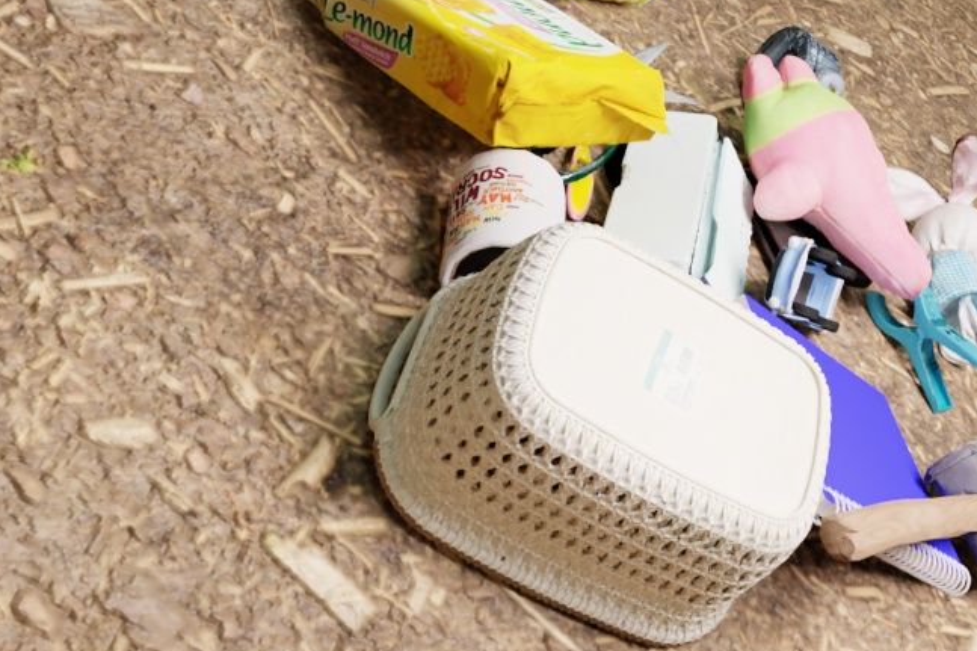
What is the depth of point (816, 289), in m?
1.013
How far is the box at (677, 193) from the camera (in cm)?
103.5
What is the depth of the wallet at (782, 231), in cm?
117.1
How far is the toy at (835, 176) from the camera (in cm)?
114.5
